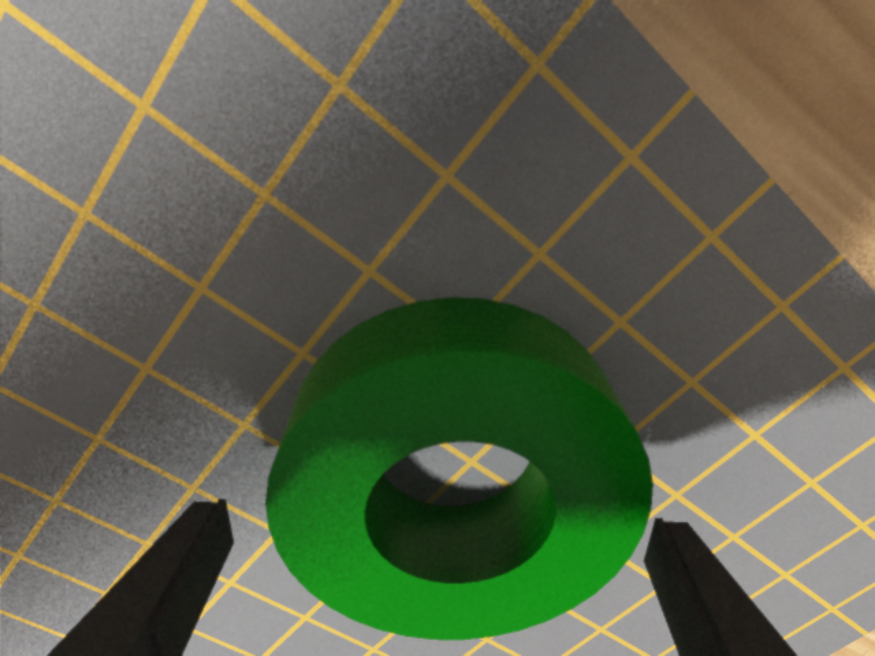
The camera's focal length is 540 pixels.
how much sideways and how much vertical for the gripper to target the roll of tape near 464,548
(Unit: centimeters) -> 0.5 cm to the right; 1.5 cm down.
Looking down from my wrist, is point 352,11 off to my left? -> Yes.
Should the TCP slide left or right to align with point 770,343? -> Right.
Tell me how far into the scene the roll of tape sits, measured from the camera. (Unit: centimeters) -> 10.5 cm.
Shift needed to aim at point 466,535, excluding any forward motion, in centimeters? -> 0.5 cm to the right; 1.5 cm down.
